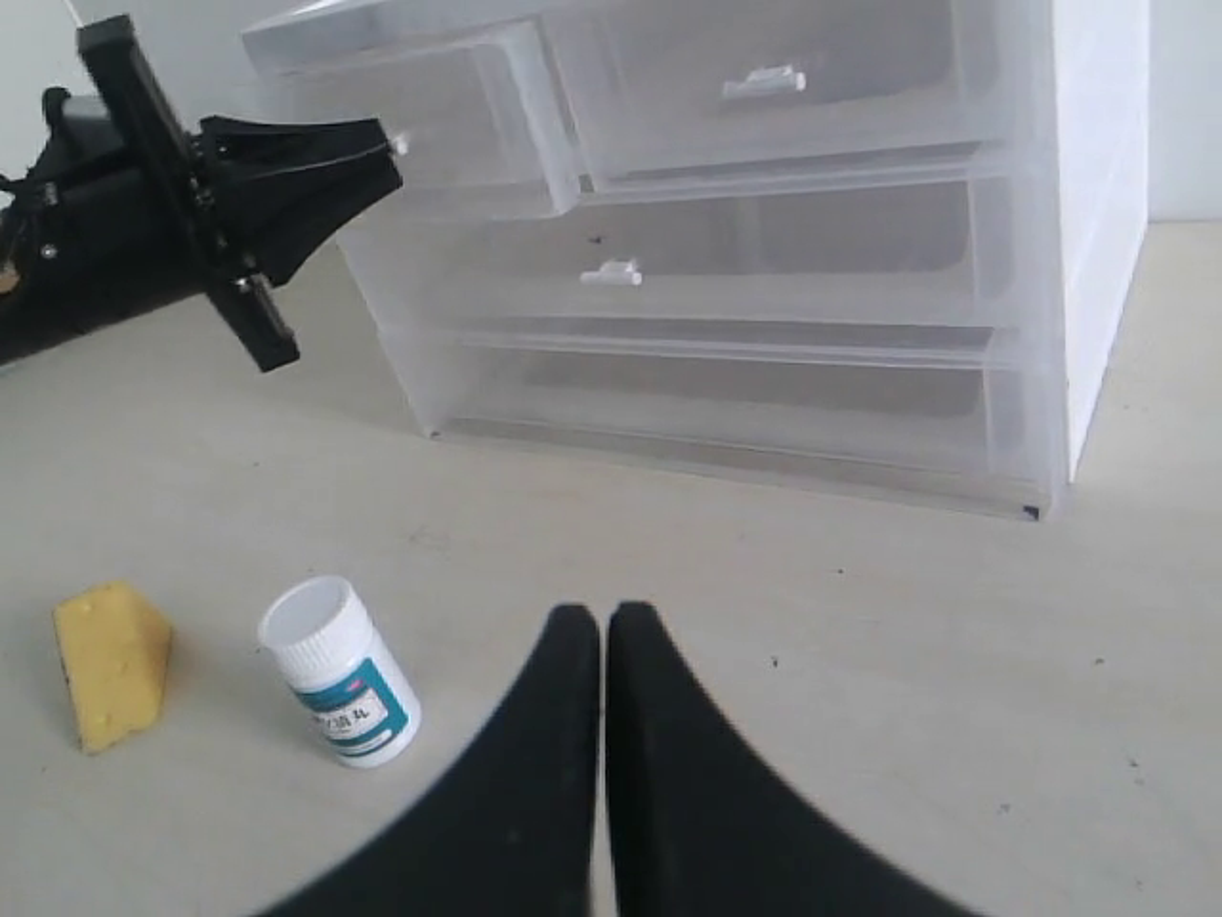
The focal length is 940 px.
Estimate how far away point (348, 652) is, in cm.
34.2
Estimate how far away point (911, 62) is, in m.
0.314
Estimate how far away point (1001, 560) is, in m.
0.359
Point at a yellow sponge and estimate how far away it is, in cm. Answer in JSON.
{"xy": [113, 661], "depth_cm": 43.3}
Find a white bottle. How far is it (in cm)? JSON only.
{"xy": [340, 673], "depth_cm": 34.2}
